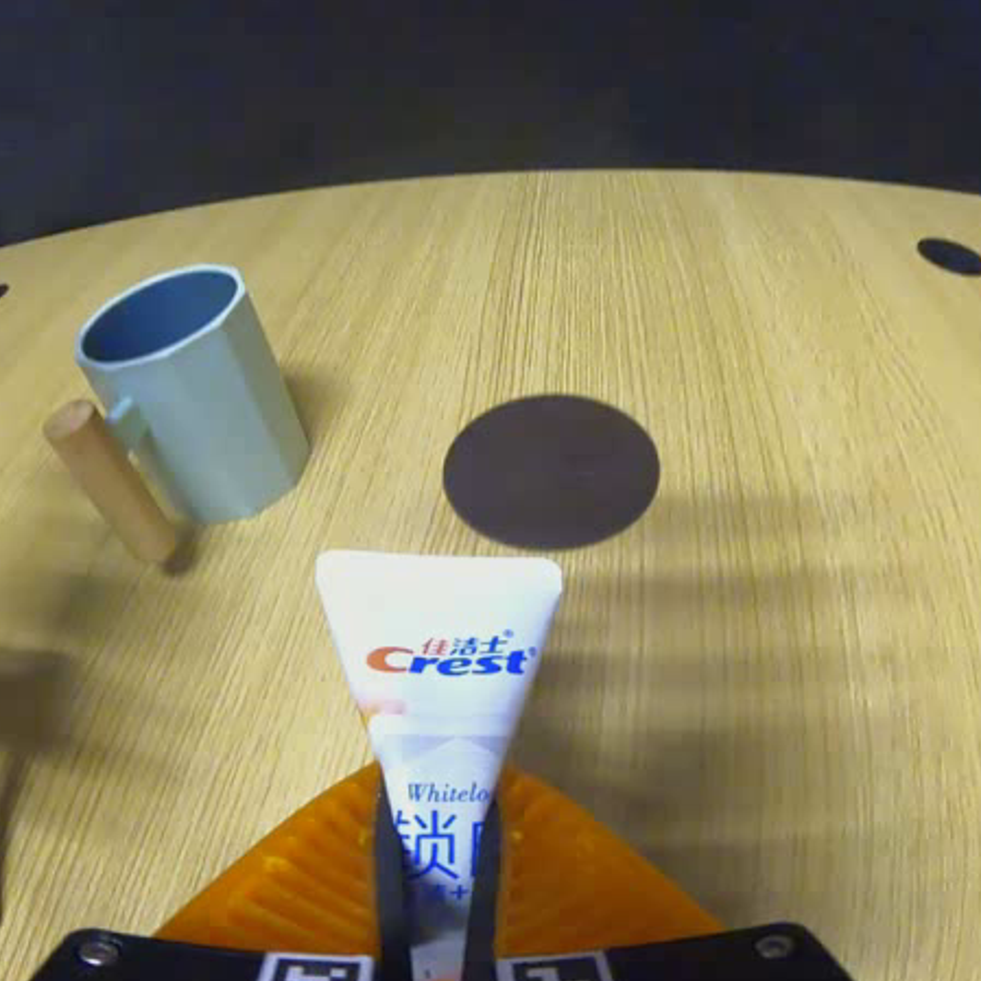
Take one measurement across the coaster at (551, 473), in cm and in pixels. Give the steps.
Real size ≈ 9.0 cm
Edge pixels: (442, 474), (660, 474)
Apparent size = 660 - 442 = 218 px
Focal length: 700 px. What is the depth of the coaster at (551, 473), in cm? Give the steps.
Distance from the camera = focal length * real size / apparent size = 700 * 9.0 / 218 = 28.9 cm
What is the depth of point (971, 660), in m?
0.182
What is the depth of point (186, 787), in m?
0.207
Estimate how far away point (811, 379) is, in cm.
29.6
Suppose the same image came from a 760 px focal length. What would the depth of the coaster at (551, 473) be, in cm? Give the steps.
Distance from the camera = focal length * real size / apparent size = 760 * 9.0 / 218 = 31.4 cm
